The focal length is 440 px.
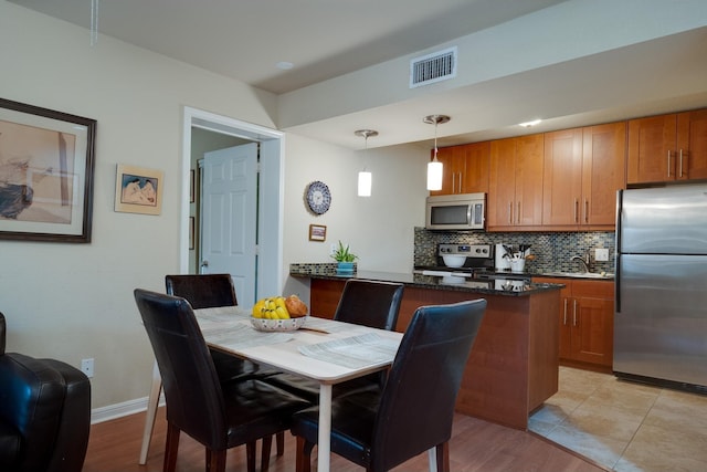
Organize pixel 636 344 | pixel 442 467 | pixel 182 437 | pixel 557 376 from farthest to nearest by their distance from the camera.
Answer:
pixel 636 344 → pixel 557 376 → pixel 182 437 → pixel 442 467

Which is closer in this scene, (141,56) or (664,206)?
(141,56)

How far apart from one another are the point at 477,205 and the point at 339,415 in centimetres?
379

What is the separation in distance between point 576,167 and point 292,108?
2.79 m

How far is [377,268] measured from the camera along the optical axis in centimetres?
469

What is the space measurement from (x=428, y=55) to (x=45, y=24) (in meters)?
2.17

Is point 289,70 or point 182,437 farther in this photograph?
point 289,70

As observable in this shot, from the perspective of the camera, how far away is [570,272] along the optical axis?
4.56m

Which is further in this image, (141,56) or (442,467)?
(141,56)

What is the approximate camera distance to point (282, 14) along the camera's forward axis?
7.75 ft

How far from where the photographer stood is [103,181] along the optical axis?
2684 mm

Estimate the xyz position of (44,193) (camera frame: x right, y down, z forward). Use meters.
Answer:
(-1.70, -0.23, 2.44)

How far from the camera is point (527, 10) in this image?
2250 mm

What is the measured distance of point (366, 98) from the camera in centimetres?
303

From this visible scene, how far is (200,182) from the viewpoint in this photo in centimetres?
446

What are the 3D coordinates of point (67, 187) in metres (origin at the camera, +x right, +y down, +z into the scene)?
(-1.63, -0.28, 2.53)

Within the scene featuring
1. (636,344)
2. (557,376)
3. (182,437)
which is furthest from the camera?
(636,344)

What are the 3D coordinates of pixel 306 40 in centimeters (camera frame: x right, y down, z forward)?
(-28, -117, 265)

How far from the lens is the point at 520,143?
4.69 m

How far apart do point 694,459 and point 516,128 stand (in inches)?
121

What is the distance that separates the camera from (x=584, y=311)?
402 centimetres

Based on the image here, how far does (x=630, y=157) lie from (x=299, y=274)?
3146 mm

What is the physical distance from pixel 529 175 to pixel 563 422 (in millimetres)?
2635
